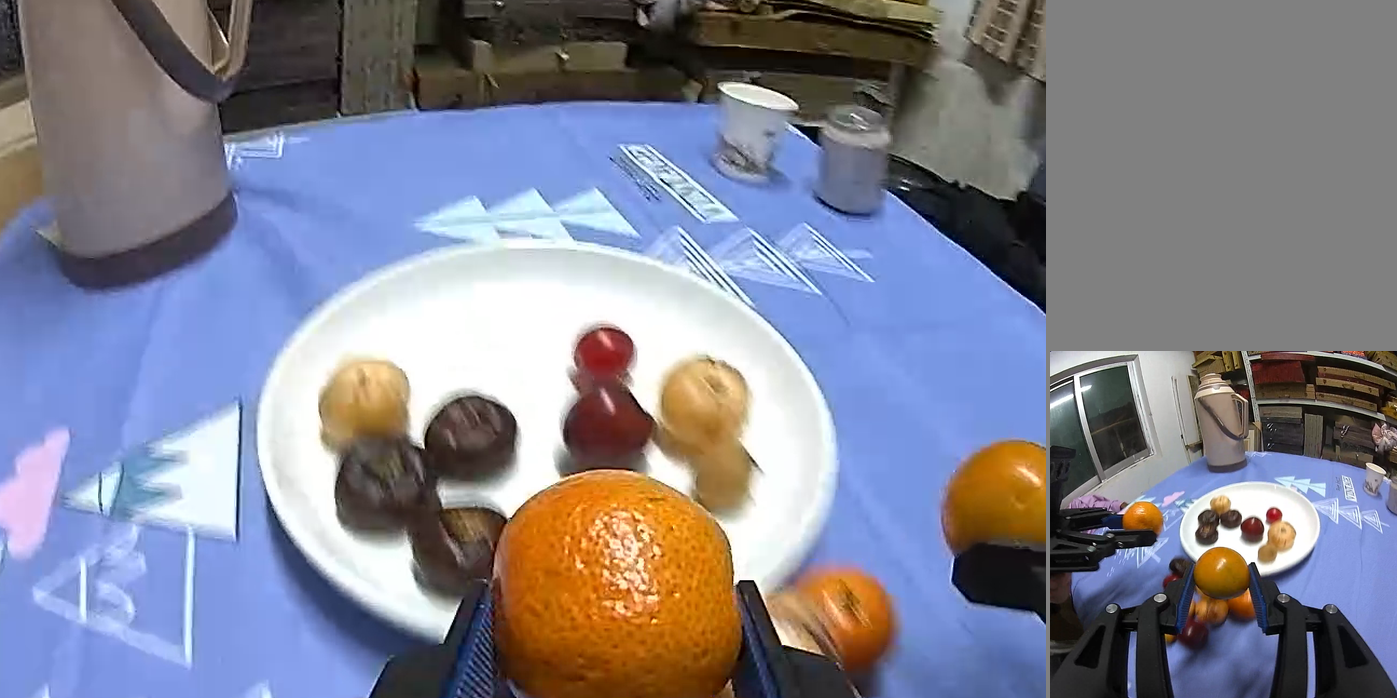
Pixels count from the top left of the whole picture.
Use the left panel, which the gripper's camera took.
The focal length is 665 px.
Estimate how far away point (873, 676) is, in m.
0.238
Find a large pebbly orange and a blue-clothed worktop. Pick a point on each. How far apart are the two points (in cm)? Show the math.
Large pebbly orange: pixel (618, 608), depth ≈ 9.2 cm
Blue-clothed worktop: pixel (936, 365), depth ≈ 40.1 cm
Gap in the image plane ≈ 22.3 cm
Depth gap = 40.1 − 9.2 = 30.9 cm
Distance = √(gap in the image plane² + depth gap²) = √(22.3² + 30.9²) = 38.1 cm
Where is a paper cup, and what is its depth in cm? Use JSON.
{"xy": [753, 133], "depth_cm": 56.1}
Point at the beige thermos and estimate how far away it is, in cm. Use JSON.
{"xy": [121, 52], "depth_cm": 28.6}
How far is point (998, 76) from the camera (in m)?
1.344
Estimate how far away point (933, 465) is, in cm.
33.2
